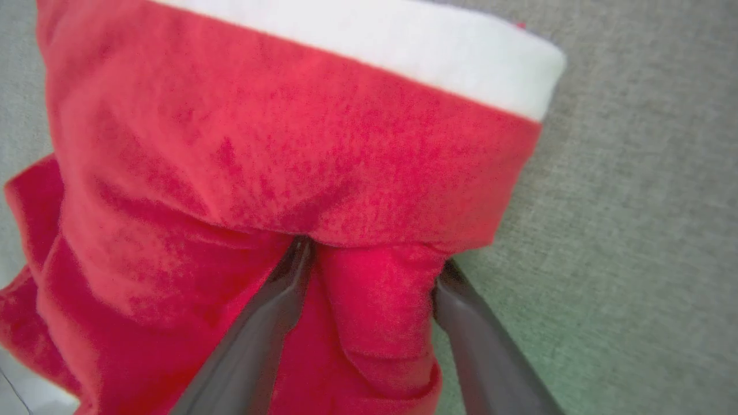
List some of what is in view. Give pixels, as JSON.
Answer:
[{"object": "garment", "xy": [277, 144]}]

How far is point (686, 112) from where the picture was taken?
0.066 metres
